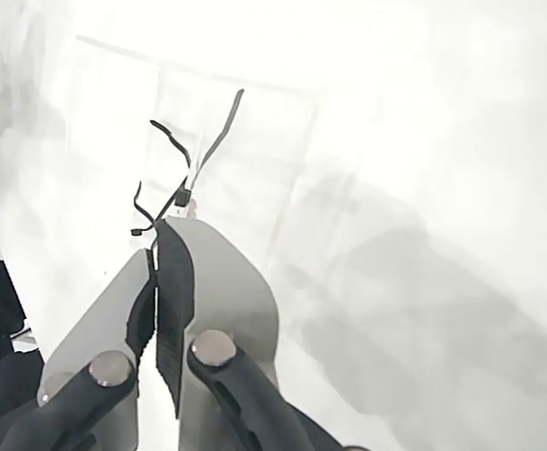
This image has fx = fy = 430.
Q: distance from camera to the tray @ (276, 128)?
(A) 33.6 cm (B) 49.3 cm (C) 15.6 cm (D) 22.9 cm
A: C
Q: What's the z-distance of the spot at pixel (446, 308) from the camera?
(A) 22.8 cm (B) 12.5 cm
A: B
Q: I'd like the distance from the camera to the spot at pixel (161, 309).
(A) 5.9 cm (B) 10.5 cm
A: B
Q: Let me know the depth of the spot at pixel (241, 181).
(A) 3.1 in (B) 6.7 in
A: B
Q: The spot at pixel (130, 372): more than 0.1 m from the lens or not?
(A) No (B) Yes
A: A
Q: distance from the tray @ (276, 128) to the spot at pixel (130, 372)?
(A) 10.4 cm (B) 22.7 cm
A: A
